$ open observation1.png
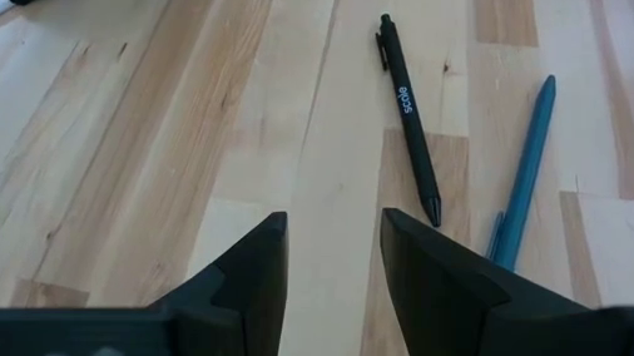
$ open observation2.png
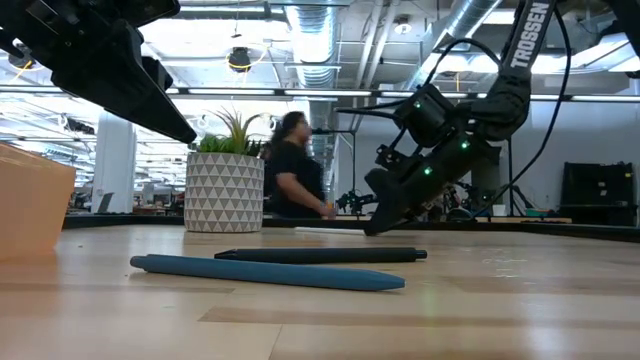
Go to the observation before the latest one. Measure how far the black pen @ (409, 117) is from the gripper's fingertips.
13.6 cm
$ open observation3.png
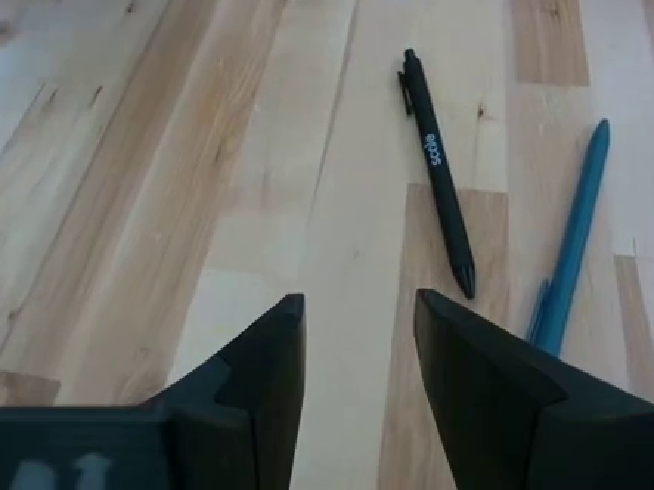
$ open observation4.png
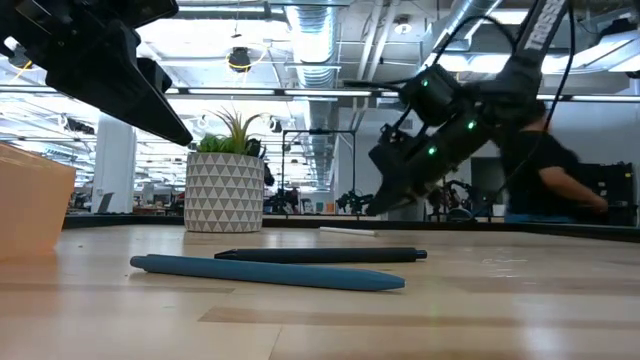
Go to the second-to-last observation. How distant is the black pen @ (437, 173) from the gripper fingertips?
13.4 cm
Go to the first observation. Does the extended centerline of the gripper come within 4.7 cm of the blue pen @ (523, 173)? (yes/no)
no
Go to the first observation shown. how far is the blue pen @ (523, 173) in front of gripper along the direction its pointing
9.6 cm
